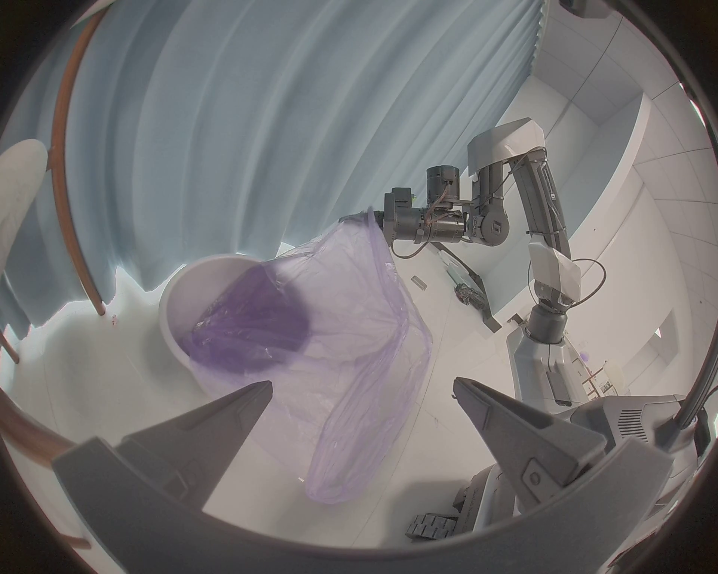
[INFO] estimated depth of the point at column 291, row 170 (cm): 44.2
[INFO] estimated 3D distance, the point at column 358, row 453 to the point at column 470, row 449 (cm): 46.2
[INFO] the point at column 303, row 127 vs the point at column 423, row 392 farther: point at column 423, row 392
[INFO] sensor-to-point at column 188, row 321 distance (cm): 26.3
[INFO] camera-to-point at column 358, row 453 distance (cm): 36.4
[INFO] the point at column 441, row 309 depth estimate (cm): 118.5
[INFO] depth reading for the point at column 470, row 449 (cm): 50.3
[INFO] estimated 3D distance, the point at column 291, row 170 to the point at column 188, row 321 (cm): 42.1
